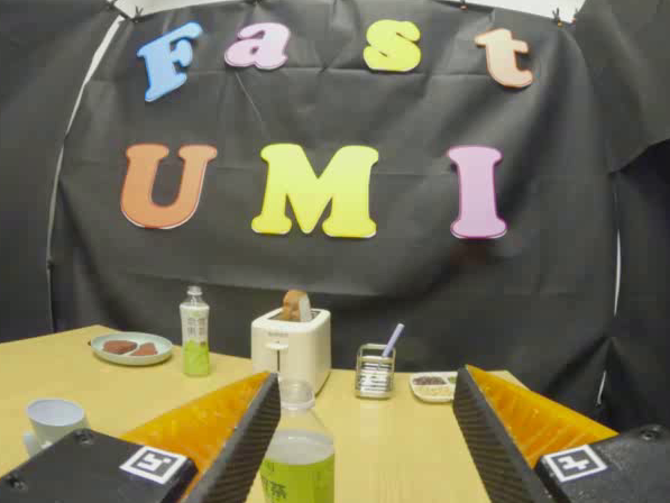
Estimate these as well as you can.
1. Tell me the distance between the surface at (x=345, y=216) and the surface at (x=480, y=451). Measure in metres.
0.847 m
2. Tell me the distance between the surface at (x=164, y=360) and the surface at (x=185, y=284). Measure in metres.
0.267 m
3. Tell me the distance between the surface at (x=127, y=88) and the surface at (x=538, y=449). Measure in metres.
1.423 m
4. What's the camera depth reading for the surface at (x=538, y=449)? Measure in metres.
0.077 m
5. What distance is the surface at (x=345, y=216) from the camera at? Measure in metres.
0.926 m
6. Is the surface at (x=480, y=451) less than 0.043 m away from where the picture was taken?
no
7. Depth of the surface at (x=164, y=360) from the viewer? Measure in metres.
0.749 m
